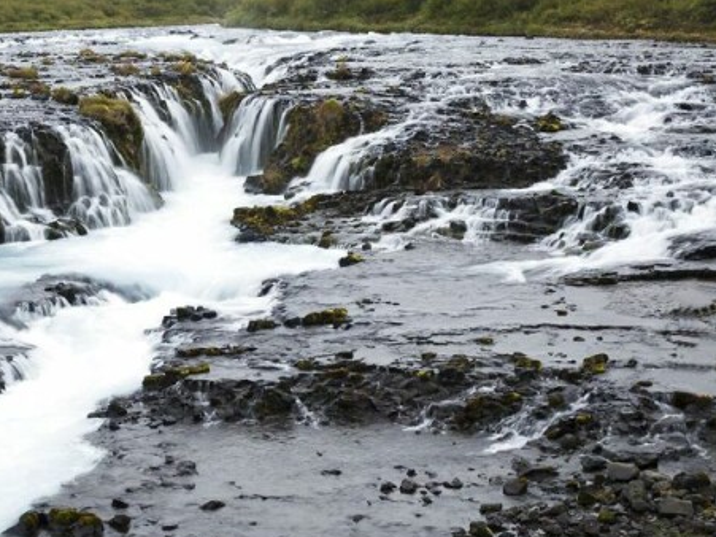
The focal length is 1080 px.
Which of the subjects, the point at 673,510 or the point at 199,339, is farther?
the point at 199,339

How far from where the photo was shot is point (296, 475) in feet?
45.8

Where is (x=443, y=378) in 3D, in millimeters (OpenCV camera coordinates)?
(1229, 1618, 16165)

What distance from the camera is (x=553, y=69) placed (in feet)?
132

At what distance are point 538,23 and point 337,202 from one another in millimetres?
31349

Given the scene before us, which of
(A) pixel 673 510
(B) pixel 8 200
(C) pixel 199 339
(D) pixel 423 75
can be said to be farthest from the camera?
(D) pixel 423 75

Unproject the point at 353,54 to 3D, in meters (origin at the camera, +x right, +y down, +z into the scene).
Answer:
(-0.25, -9.10, 46.62)

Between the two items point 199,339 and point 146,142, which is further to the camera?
point 146,142

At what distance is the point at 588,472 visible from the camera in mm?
13398

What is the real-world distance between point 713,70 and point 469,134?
13.1 metres

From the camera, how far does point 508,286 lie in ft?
70.1

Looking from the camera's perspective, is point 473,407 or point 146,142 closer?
point 473,407

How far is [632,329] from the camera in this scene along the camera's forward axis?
18394mm

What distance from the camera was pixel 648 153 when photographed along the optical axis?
95.7 feet

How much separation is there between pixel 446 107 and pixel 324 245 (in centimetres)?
1033

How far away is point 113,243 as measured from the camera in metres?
26.0

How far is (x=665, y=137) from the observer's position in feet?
102

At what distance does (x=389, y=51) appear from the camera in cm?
4762

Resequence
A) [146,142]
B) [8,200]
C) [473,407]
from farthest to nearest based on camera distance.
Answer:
1. [146,142]
2. [8,200]
3. [473,407]

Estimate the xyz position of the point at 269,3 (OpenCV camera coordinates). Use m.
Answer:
(-5.87, -17.40, 71.19)

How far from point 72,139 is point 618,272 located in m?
15.4

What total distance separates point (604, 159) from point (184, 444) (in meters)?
16.8

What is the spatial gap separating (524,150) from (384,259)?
284 inches
